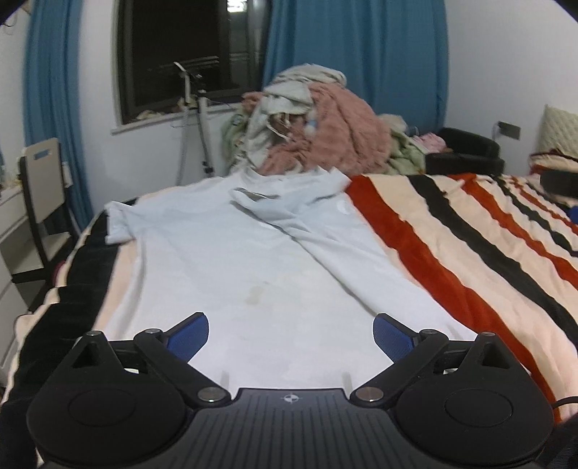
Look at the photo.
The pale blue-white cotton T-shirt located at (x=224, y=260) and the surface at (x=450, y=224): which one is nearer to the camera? pale blue-white cotton T-shirt located at (x=224, y=260)
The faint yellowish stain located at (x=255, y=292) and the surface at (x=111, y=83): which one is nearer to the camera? faint yellowish stain located at (x=255, y=292)
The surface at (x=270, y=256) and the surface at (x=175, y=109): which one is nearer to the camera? surface at (x=270, y=256)
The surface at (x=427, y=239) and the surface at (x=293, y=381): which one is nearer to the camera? surface at (x=293, y=381)
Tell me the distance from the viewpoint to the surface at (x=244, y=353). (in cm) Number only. 25.6
